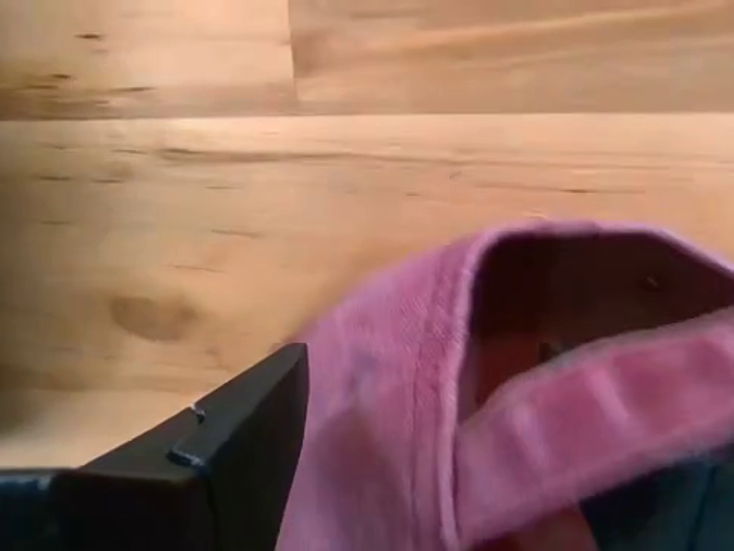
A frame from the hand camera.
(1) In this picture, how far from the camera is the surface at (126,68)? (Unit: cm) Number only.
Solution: 13.7
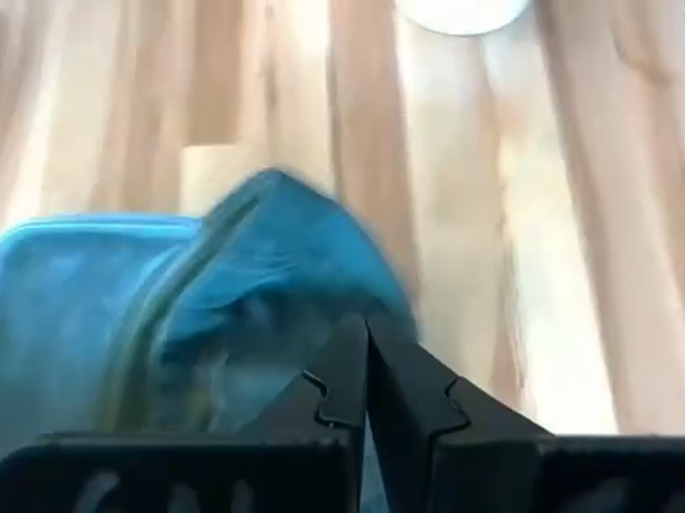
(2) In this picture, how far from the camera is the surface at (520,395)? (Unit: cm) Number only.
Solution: 22.6
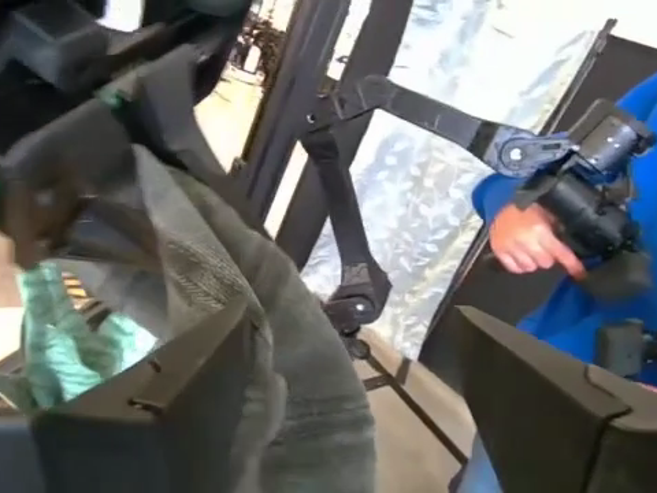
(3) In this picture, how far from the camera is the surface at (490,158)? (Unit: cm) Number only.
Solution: 50.2
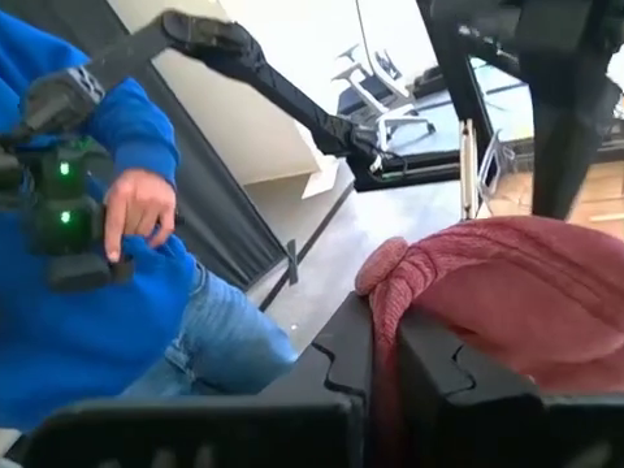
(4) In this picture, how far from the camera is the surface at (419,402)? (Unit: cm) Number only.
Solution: 6.8
